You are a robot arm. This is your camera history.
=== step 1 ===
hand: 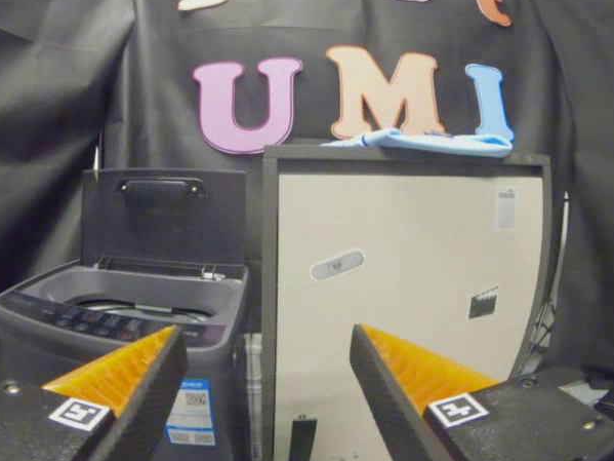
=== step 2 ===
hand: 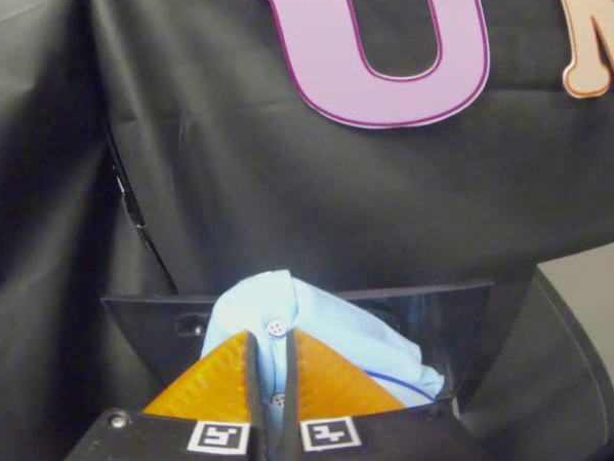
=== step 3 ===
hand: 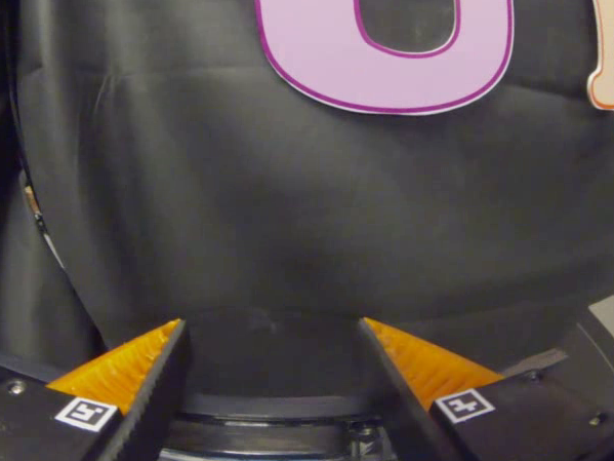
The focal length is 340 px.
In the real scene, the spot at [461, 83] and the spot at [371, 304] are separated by 0.34 metres, point to point.
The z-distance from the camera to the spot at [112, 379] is 0.09 metres.
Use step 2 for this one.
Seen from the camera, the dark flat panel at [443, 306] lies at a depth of 0.25 metres.
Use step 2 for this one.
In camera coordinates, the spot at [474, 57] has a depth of 0.33 metres.
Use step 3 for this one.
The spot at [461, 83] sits 0.29 metres from the camera.
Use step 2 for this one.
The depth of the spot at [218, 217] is 0.49 metres.
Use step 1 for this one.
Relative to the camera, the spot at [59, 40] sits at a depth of 0.52 metres.
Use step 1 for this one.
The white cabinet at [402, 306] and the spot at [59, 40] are 0.94 metres apart.
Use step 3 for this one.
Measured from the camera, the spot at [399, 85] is 0.30 metres away.
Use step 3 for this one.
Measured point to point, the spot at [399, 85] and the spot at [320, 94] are 0.08 metres apart.
